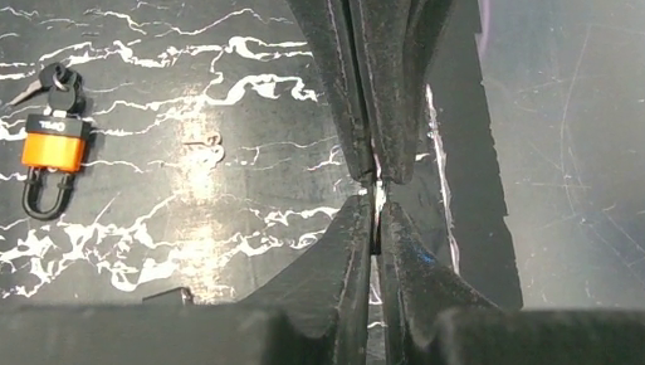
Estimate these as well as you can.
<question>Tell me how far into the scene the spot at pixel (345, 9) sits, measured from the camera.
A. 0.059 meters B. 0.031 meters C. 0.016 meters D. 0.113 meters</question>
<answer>D.</answer>
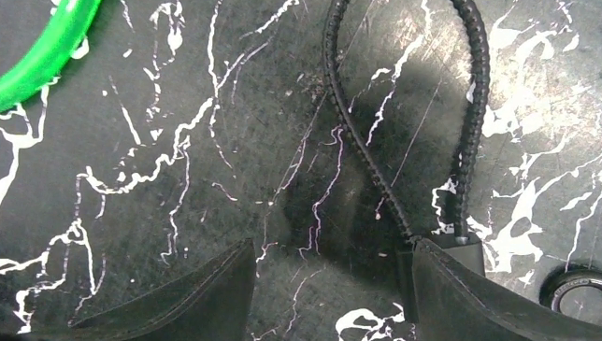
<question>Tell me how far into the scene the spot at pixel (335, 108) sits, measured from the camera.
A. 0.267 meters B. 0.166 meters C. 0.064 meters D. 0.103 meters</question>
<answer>B.</answer>
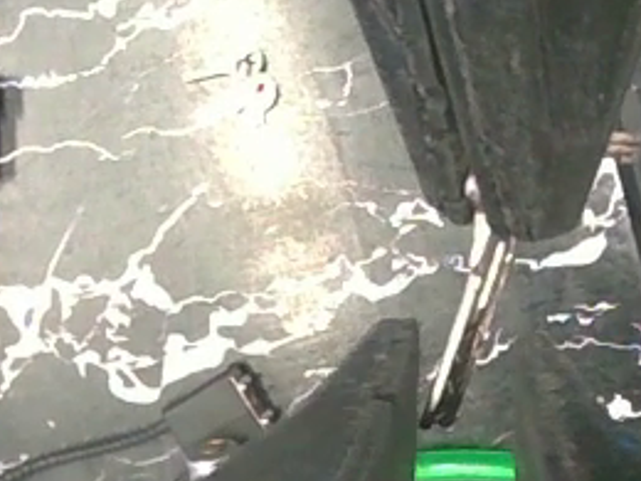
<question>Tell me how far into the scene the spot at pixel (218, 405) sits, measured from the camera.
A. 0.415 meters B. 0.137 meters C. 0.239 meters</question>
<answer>A.</answer>
